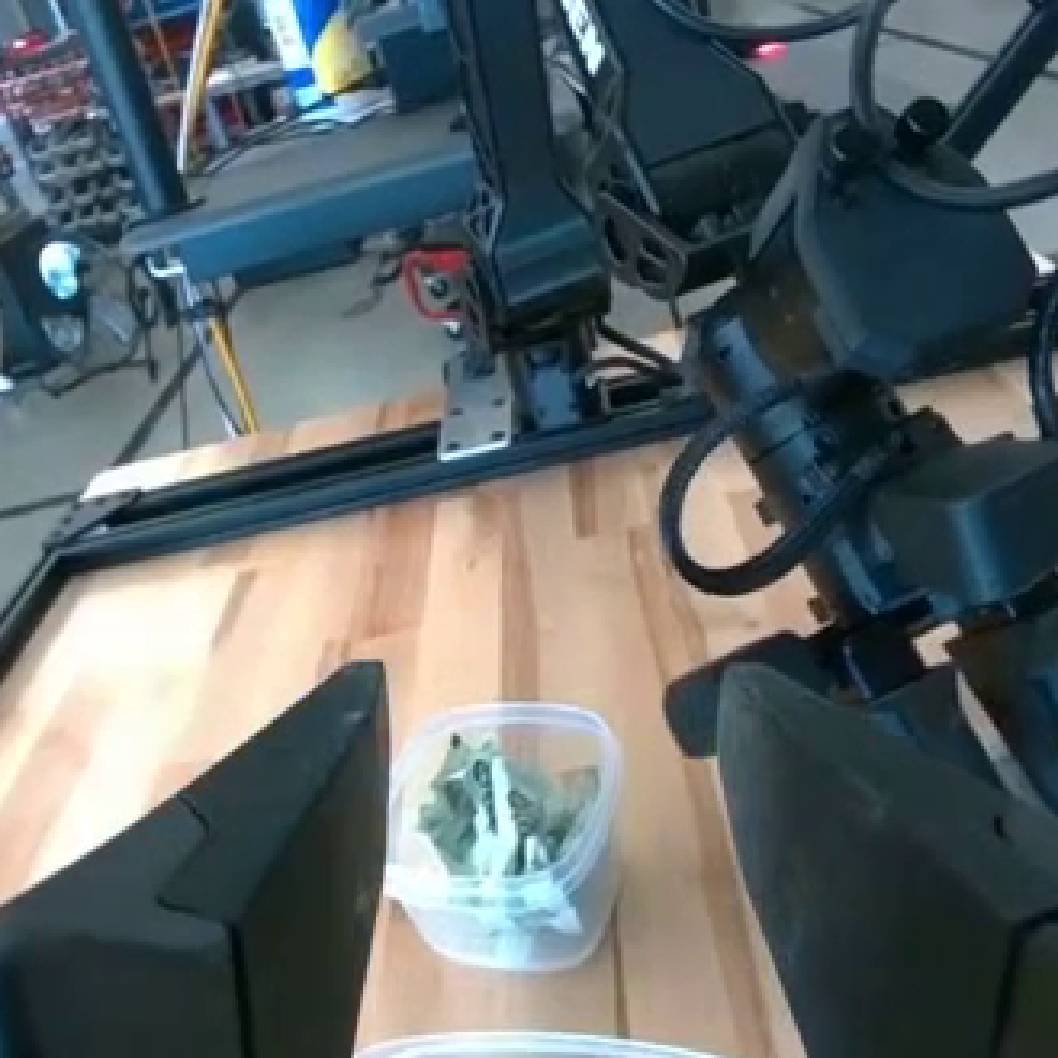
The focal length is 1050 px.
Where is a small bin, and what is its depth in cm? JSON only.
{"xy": [500, 921], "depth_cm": 32.9}
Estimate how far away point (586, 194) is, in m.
0.392
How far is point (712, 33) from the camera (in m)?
0.379
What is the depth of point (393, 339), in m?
3.225
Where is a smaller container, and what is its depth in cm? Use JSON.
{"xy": [541, 1049], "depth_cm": 33.3}
